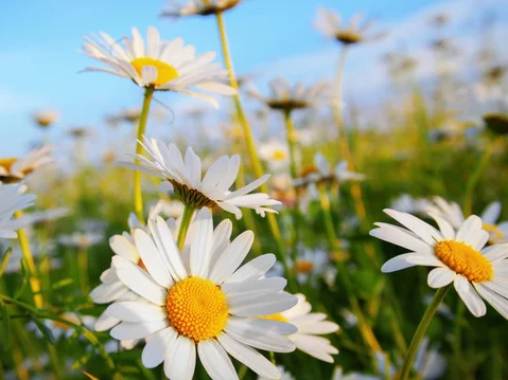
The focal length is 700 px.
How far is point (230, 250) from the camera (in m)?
0.17
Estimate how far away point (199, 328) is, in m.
0.16
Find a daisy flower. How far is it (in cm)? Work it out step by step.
Position in the image: (202, 304)
Edges: (115, 257), (278, 372)
Span in the image = √((278 - 115)² + (372 - 257)²) = 199 px
Real span ≈ 4.7 cm
Distance from the camera = focal length × real span / span in the image = 700 × 4.7 / 199 = 16.5 cm
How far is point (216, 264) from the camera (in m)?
0.17
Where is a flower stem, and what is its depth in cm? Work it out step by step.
Position in the image: (248, 134)
Edges: (216, 14), (286, 268)
Span in the image = √((286 - 216)² + (268 - 14)²) = 263 px
Real span ≈ 10.3 cm
Distance from the camera = focal length × real span / span in the image = 700 × 10.3 / 263 = 27.4 cm
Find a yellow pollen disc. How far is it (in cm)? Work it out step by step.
Position in the image: (196, 308)
Edges: (175, 284), (217, 335)
Span in the image = √((217 - 175)² + (335 - 284)²) = 66 px
Real span ≈ 1.6 cm
Distance from the camera = focal length × real span / span in the image = 700 × 1.6 / 66 = 17.0 cm
